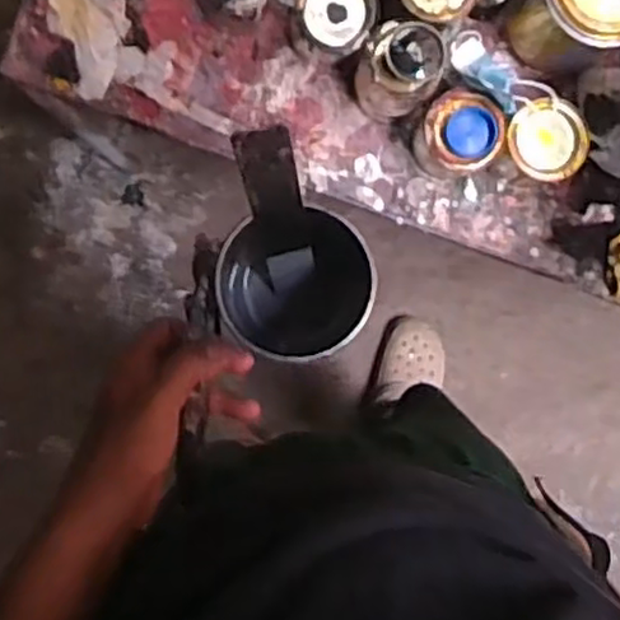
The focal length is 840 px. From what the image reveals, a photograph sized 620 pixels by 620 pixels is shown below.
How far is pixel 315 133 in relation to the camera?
0.816m

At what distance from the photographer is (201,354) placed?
47.6cm

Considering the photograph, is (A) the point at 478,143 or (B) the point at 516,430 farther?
(B) the point at 516,430

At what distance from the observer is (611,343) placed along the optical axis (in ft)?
4.768

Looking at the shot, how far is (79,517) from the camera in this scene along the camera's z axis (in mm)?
461

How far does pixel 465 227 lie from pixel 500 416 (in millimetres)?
827

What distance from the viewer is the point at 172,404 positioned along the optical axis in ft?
1.541

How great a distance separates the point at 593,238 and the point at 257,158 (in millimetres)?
536

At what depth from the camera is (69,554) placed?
457 mm

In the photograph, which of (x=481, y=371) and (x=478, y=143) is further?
(x=481, y=371)

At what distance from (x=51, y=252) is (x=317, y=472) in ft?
3.644

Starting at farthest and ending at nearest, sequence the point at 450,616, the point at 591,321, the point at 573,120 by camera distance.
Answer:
the point at 591,321, the point at 573,120, the point at 450,616

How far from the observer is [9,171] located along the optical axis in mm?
1532

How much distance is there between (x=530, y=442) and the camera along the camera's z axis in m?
1.563

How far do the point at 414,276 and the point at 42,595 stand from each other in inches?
45.05

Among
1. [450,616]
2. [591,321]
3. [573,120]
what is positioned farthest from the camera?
[591,321]

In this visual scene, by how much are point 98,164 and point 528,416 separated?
0.900 metres

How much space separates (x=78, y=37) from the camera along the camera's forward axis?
0.786 meters

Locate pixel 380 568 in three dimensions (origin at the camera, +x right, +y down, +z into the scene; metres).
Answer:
(0.034, 0.124, 0.407)

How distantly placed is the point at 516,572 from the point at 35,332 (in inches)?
51.16

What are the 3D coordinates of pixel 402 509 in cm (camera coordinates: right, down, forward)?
(4.8, 10.3, 43.6)

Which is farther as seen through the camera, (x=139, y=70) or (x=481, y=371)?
(x=481, y=371)

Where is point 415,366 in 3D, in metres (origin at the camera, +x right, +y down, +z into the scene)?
(0.183, 0.097, 1.464)
